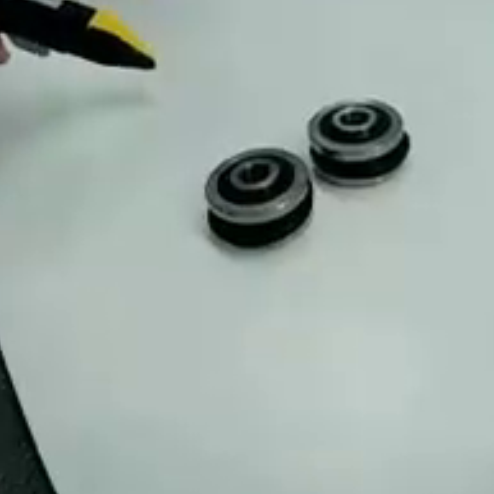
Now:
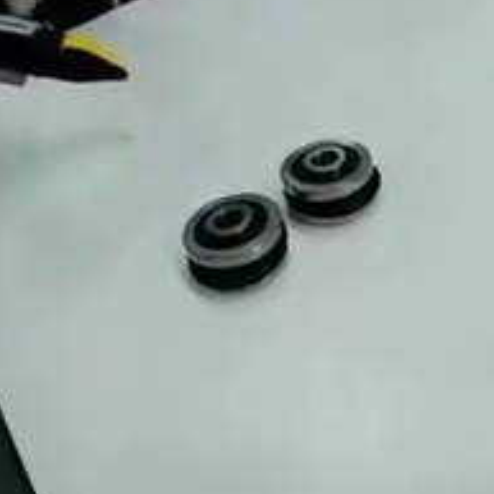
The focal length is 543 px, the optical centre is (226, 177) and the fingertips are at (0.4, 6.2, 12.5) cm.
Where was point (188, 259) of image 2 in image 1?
[209, 213]
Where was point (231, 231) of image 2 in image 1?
[256, 186]
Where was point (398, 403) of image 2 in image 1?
[418, 378]
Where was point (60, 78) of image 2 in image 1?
[83, 57]
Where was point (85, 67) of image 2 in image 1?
[110, 50]
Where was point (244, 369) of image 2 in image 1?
[258, 334]
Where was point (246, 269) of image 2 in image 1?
[268, 226]
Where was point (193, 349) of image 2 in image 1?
[206, 311]
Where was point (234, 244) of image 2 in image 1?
[258, 200]
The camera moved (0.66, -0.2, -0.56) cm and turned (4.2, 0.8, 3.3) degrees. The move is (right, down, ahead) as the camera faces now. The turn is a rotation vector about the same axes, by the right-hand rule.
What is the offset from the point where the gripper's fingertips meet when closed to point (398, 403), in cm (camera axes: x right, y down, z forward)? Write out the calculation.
In image 1: (418, 378)
Lens distortion: large, but it has little effect on this depth
With the camera's turn undone = (418, 378) rotated by (-4.2, -0.8, -3.3) degrees = (428, 412)
Shift in x = 428 - 398 = 30 px
Pixels from centre = 428 - 226 = 202 px
Depth = (focal length * move right - pixels from centre * move ahead) / shift = (543 * 0.66 - 202 * (-0.56)) / 30 = (358.38 - (-113.12)) / 30 = 471.5 / 30 = 15.7 cm
Right of the camera ~ 5.5 cm
Down from the camera ~ 7.2 cm
From the fingertips = (right, down, depth) - fingertips = (5.5, 7.2, 15.7) - (0.4, 6.2, 12.5) = (5.1, 1.0, 3.2) cm
Between the fingers? no
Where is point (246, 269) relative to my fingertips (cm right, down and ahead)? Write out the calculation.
In image 1: (268, 226)
Lens distortion: small
With the camera's turn undone = (268, 226) rotated by (-4.2, -0.8, -3.3) degrees = (265, 264)
Shift in x = 265 - 246 = 19 px
Pixels from centre = 265 - 226 = 39 px
Depth = (focal length * move right - pixels from centre * move ahead) / shift = (543 * 0.66 - 39 * (-0.56)) / 19 = (358.38 - (-21.84)) / 19 = 380.22 / 19 = 20.0 cm
Right of the camera = (x - centre x) * depth / focal length = (246 - 226) * 20.0 / 543 = 0.7 cm
Down from the camera = (y - centre y) * depth / focal length = (269 - 177) * 20.0 / 543 = 3.4 cm
From the fingertips = (right, down, depth) - fingertips = (0.7, 3.4, 20.0) - (0.4, 6.2, 12.5) = (0.3, -2.8, 7.5) cm
Between the fingers? no
